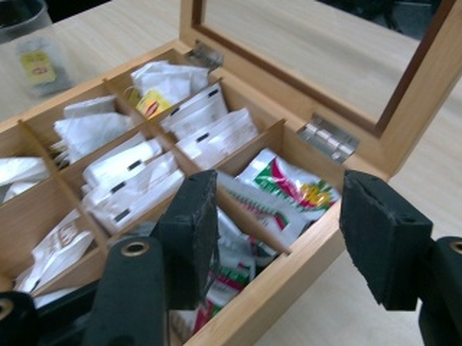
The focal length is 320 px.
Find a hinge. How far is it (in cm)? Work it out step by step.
Position in the image: (321, 133)
Opposite edges: (306, 125), (352, 153)
Apparent size = √((352 − 306)² + (153 − 125)²) = 54 px
Real size ≈ 3.7 cm
Depth = focal length × real size ÷ apparent size = 320 × 3.7 ÷ 54 = 21.9 cm
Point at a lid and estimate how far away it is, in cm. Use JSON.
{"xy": [378, 98], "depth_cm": 19.6}
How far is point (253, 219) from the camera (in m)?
0.174
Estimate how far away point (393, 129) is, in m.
0.180
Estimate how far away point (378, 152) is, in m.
0.191
